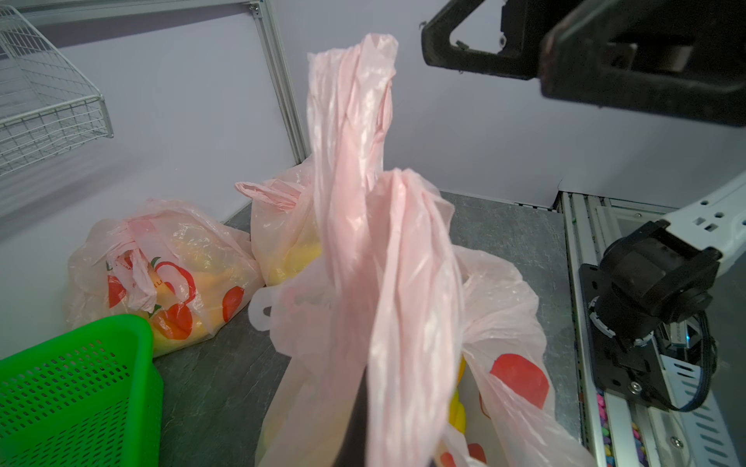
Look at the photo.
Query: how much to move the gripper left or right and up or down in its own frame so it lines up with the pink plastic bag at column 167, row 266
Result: 28.9 cm to the left; 11.7 cm down
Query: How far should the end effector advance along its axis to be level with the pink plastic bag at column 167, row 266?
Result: 23.9 cm
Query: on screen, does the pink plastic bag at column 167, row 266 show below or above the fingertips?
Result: above
